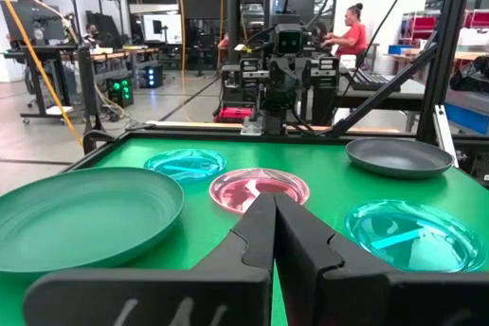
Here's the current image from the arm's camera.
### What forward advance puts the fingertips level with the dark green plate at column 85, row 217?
Approximately 27.3 centimeters

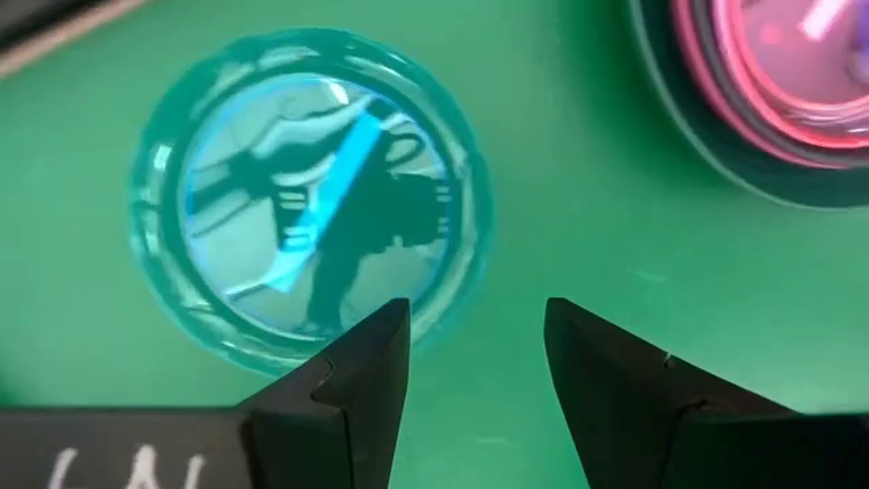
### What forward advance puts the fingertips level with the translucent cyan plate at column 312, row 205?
Approximately 10.0 centimeters

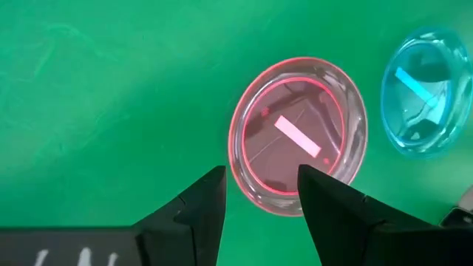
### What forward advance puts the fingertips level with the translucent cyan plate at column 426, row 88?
Approximately 20.4 centimeters

